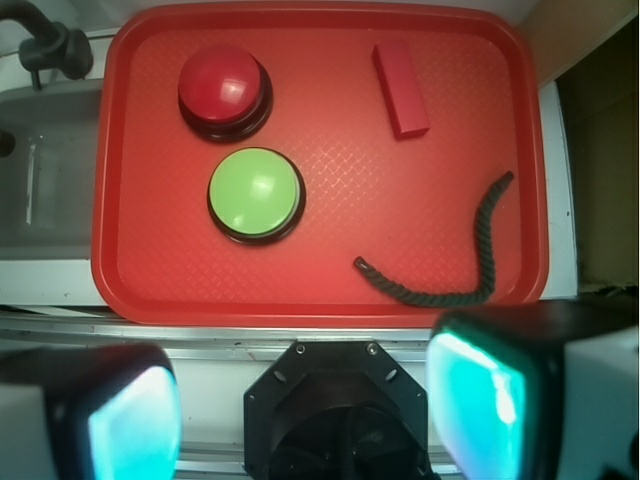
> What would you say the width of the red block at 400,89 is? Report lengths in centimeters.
approx. 3.3 cm
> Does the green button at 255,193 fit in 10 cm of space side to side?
yes
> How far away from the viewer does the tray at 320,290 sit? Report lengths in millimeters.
approx. 299 mm
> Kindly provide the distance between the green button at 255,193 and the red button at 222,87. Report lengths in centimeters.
approx. 9.8 cm
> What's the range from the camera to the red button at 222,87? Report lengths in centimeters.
approx. 27.7 cm
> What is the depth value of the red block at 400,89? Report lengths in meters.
approx. 0.297 m
